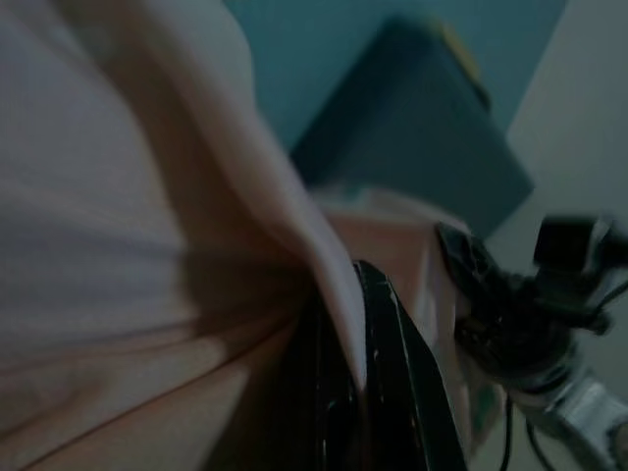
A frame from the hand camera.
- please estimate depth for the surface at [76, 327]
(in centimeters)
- Roughly 7.7 centimeters.
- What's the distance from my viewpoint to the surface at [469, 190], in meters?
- Roughly 0.847 meters.
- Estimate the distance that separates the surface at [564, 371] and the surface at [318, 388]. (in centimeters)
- Roughly 29.6 centimeters.
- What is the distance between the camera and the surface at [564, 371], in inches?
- Roughly 11.5 inches.
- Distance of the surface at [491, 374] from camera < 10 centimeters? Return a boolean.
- False
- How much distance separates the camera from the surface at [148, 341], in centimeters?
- Roughly 8.4 centimeters.
